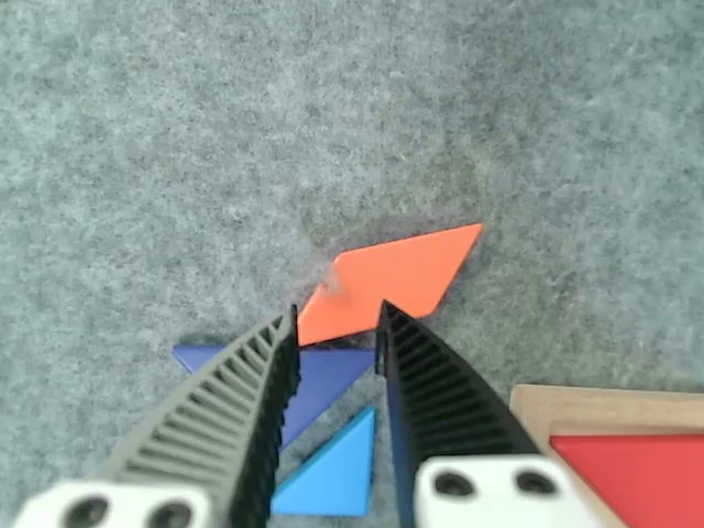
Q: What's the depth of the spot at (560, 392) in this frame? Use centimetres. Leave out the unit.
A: 16.5
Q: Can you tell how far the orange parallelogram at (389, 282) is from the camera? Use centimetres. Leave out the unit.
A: 15.7
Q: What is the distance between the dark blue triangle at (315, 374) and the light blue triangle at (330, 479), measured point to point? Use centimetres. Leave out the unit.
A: 3.4
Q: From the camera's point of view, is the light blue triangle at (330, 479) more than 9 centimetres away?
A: Yes
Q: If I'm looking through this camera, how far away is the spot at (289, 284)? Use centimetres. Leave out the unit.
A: 16.2
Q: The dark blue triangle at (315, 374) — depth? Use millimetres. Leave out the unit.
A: 153
